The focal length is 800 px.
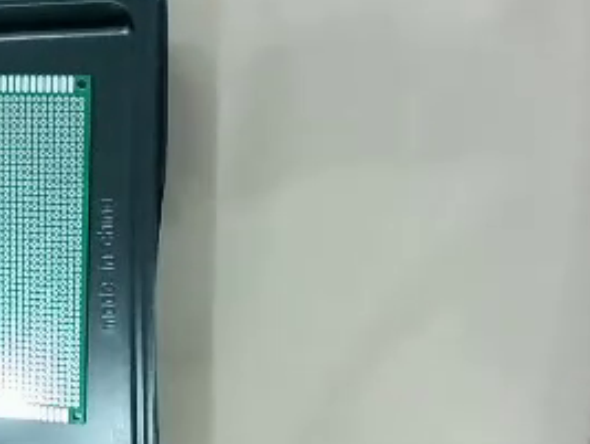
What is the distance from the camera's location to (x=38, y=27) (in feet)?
0.77

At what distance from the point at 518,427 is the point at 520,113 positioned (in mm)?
106

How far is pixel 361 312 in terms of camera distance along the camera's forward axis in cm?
25.7

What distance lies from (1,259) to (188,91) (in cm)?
8.4

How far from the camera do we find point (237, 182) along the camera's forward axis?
9.85 inches

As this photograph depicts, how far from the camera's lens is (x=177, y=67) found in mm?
245

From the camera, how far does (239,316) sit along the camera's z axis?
0.26 m

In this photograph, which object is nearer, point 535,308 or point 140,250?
point 140,250

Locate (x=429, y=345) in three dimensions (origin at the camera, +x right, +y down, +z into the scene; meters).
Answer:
(0.045, 0.040, 0.259)

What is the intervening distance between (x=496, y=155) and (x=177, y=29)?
0.355ft

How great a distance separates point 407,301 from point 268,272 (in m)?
0.05

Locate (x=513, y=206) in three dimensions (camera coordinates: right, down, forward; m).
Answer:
(0.072, -0.006, 0.252)

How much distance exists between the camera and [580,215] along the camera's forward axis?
0.830 feet

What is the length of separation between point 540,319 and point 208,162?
12.2 centimetres

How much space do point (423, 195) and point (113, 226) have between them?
0.327ft

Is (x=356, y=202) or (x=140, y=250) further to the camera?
(x=356, y=202)

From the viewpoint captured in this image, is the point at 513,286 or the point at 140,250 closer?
the point at 140,250

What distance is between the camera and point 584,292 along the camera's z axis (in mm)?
257

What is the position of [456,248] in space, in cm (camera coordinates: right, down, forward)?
(5.3, 0.8, 25.4)

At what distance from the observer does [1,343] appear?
25.6 centimetres

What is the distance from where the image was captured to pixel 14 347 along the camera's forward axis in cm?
25.6
